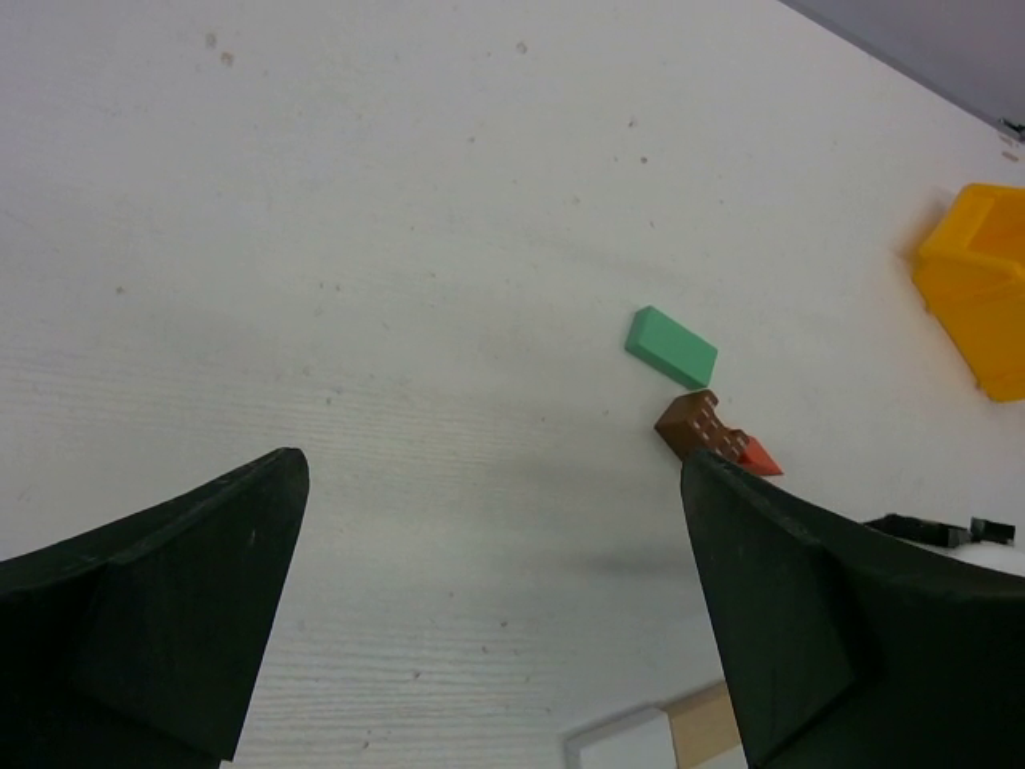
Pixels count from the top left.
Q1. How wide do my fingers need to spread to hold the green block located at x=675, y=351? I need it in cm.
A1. About 3.3 centimetres across.

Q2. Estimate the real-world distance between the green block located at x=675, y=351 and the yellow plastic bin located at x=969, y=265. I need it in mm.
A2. Roughly 300 millimetres in a straight line.

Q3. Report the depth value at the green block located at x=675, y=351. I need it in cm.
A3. Maybe 39.6 centimetres.

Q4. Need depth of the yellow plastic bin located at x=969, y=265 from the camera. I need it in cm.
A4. It's 50.4 centimetres away.

